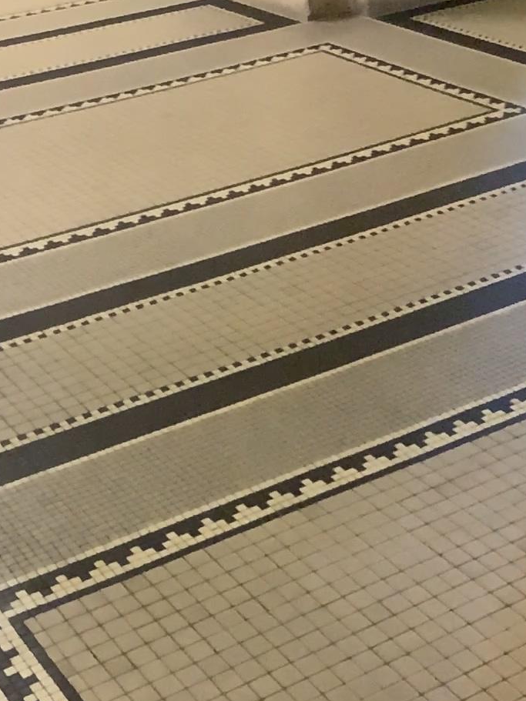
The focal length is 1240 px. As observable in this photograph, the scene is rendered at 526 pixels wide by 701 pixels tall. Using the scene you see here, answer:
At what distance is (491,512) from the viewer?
2.39 m

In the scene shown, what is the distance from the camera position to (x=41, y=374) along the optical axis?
2920 mm

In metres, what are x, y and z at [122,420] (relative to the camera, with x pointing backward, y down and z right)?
(-2.72, 0.15, -0.31)

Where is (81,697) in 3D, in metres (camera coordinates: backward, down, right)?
(-1.95, 0.56, -0.29)

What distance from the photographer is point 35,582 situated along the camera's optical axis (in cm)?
221

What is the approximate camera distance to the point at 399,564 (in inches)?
88.5

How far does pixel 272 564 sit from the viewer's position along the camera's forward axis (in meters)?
2.25

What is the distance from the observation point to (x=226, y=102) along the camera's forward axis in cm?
471

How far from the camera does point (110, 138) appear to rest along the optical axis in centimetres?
442

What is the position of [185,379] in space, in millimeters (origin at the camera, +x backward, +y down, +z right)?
(-2881, 69, -180)

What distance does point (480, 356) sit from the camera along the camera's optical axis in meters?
2.96

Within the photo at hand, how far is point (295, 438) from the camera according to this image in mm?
2646
